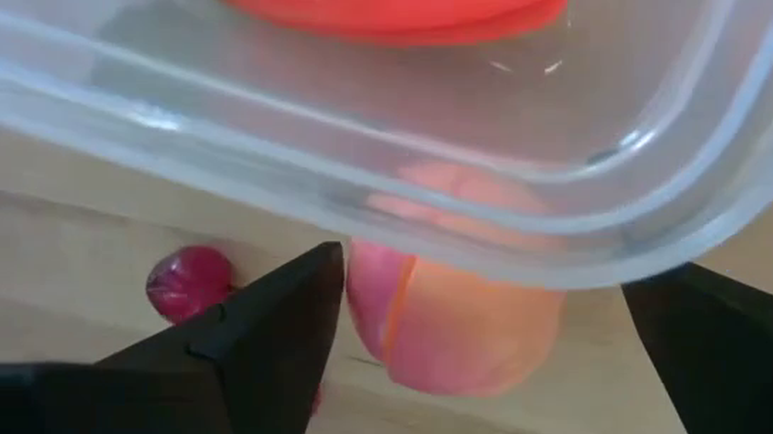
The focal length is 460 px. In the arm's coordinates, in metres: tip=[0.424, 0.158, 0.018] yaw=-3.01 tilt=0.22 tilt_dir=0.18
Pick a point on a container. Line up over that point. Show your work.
Container: pixel (556, 156)
Spot straight below the gripper: (496, 262)
Offset right in the picture ≈ 0.013 m
Offset up in the picture ≈ 0.020 m
Picture right, in the arm's axes = (cos(yaw), sin(yaw)) = (cos(-3.01), sin(-3.01)) = (-0.991, -0.131)
Picture up, in the arm's axes = (-sin(yaw), cos(yaw)) = (0.131, -0.991)
Move = offset right * picture right + offset up * picture up = 0.013 * (-0.991, -0.131) + 0.020 * (0.131, -0.991) = (-0.010, -0.022) m
Target = tip + move = (0.424, 0.158) + (-0.010, -0.022) = (0.414, 0.136) m
Distance to move = sqrt((-0.010)^2 + (-0.022)^2) = 0.024 m
Lined up already (within 0.02 m)? 0.024 >= 0.02, so no
